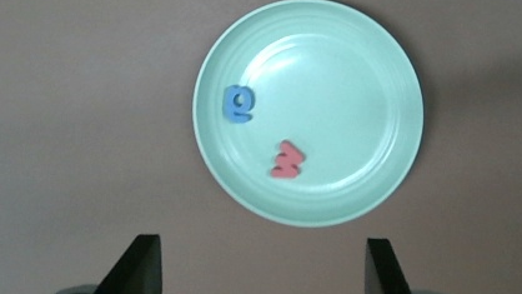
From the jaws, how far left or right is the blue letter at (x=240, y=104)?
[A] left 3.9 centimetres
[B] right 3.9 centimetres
A
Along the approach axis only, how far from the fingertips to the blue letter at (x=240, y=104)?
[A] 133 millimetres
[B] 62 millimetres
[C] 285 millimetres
C
